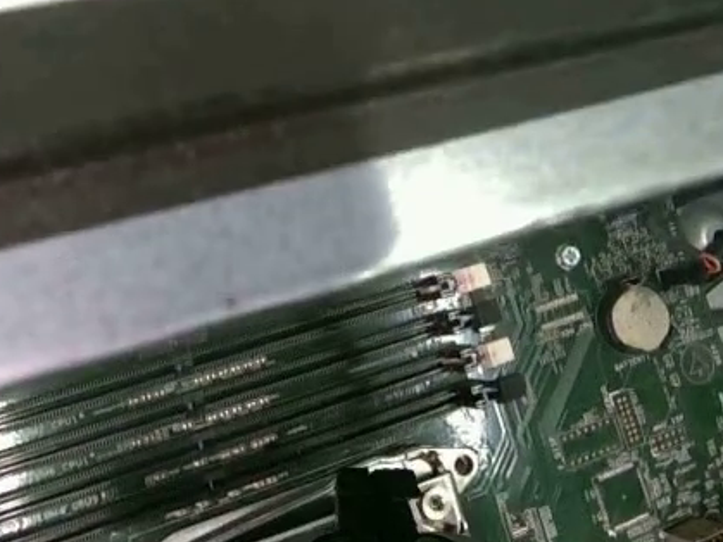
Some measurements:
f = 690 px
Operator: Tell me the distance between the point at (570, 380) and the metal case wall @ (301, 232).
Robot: It comes to 18.5 cm.
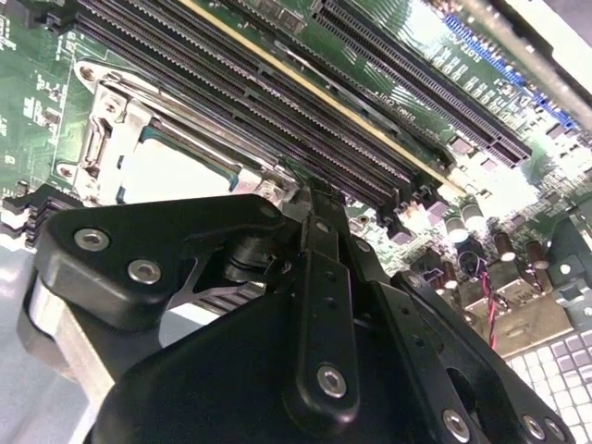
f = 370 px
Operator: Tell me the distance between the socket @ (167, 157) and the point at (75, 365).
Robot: It comes to 9.7 cm.
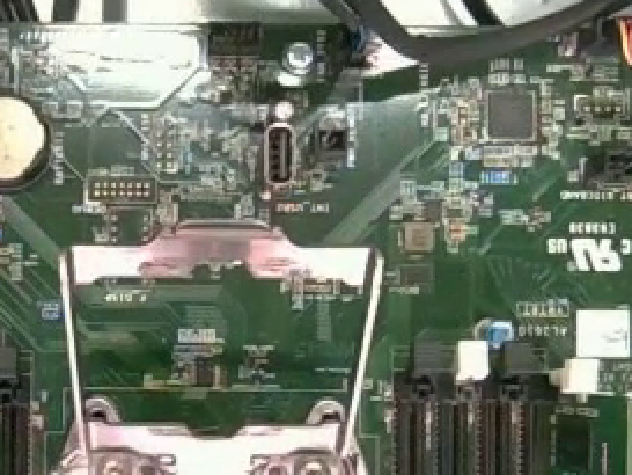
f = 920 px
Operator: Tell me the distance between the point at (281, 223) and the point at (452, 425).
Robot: It comes to 6.3 cm.
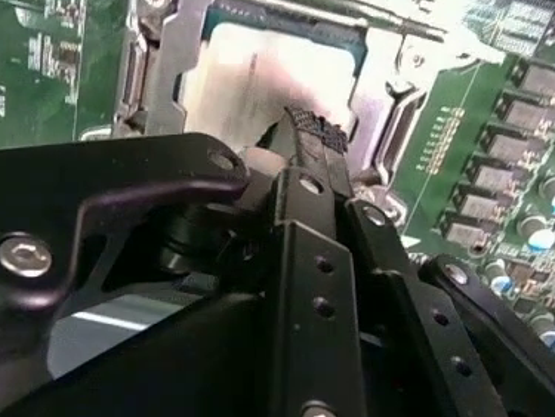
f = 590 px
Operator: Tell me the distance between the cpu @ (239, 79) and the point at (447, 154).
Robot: It comes to 6.6 cm.
